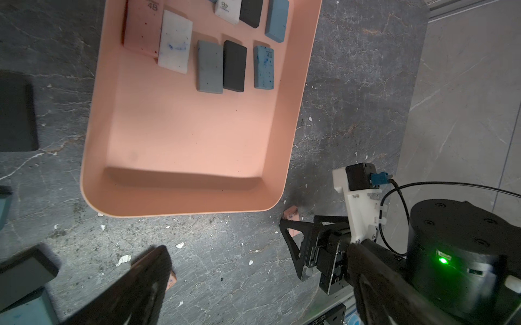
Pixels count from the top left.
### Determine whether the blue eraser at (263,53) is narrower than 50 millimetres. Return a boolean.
true

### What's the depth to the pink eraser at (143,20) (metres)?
0.149 metres

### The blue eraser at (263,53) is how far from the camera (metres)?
0.211 metres

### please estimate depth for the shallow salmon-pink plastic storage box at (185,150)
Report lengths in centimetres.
19.0 centimetres

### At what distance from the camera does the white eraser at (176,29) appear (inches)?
6.4 inches

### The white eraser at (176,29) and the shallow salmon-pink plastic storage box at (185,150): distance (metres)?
0.104 metres

